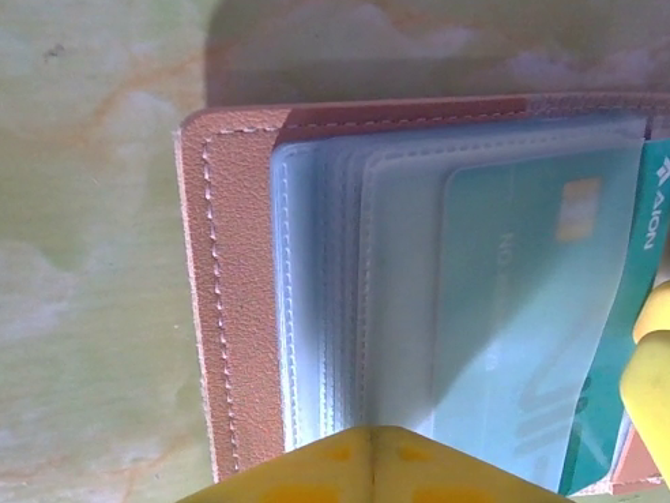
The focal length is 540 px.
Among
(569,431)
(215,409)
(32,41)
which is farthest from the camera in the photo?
(569,431)

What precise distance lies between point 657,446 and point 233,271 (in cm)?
7.7

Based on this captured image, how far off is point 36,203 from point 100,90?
18 mm

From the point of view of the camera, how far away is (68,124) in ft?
0.237

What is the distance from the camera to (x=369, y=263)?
7.9 centimetres

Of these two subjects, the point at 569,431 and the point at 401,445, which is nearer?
the point at 401,445

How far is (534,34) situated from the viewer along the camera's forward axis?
0.091 meters

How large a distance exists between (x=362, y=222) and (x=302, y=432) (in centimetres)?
4.1

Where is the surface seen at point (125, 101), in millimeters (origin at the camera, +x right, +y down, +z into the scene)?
(-28, -20, 73)

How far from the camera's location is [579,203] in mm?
91

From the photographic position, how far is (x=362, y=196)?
7.6 centimetres

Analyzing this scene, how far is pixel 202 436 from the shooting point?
3.86 inches

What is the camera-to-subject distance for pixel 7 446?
8.6 centimetres

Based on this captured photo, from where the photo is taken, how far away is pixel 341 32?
8.0cm

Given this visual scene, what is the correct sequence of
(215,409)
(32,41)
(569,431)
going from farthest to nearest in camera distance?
(569,431) → (215,409) → (32,41)

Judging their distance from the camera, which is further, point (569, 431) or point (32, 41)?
point (569, 431)

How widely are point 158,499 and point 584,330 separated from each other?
0.088 m

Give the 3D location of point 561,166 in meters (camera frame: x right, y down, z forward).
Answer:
(0.038, -0.014, 0.087)

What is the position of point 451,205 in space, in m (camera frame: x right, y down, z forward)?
(0.018, -0.007, 0.081)

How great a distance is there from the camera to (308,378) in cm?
8.9

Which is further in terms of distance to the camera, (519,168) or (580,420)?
(580,420)

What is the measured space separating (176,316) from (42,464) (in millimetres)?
32
